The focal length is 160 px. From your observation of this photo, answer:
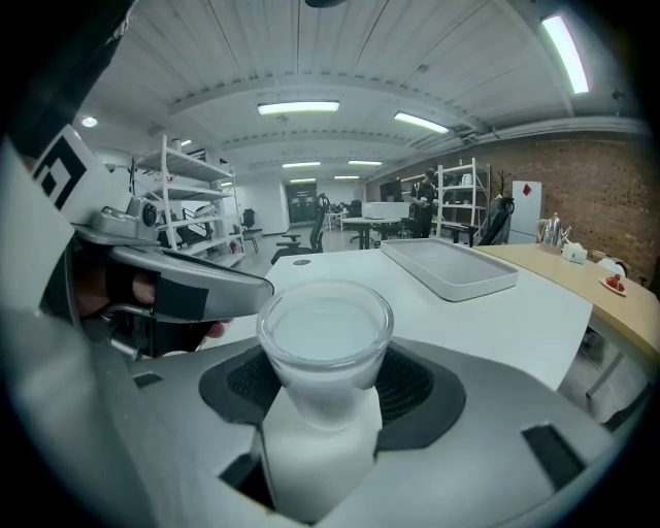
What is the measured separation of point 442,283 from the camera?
0.796 feet

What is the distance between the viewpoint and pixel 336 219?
626.6 centimetres

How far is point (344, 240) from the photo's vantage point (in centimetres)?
435.4

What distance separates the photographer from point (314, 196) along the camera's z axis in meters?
6.001

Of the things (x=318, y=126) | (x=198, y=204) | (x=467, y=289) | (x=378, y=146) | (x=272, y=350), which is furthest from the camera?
(x=198, y=204)

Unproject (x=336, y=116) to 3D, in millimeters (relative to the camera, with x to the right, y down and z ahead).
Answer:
(114, -2865, 2439)

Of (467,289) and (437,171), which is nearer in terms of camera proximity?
(467,289)

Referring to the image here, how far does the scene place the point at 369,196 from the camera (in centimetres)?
594.2

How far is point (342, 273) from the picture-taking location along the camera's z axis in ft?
1.293

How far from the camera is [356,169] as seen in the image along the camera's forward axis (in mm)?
5452

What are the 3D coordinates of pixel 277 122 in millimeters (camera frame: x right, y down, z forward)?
(-1076, -2793, 2449)

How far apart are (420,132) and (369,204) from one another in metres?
2.830

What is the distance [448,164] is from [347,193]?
376.1cm

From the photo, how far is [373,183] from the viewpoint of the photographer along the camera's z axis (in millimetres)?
5663

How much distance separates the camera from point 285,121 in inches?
86.98

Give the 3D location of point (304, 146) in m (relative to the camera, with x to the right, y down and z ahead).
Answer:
(-0.747, -3.212, 3.827)

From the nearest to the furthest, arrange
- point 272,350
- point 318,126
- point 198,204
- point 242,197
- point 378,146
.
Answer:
point 272,350 < point 318,126 < point 378,146 < point 198,204 < point 242,197

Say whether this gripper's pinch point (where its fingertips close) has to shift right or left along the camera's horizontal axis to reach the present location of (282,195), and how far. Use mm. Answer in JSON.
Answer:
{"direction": "left", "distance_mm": 1991}

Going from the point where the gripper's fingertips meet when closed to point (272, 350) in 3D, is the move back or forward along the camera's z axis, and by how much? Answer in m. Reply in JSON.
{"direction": "back", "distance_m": 0.031}

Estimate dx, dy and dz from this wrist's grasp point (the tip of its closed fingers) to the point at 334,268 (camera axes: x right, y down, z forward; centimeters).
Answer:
(1.7, -2.8, 32.5)

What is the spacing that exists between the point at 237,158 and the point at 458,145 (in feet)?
19.853

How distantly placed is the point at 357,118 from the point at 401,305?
12.367 feet

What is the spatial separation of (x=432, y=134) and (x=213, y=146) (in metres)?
5.008

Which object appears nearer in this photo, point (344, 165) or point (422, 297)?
point (422, 297)

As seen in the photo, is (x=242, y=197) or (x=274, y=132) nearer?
(x=274, y=132)

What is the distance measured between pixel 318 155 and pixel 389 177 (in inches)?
113.12

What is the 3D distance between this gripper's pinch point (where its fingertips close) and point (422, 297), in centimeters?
23.7
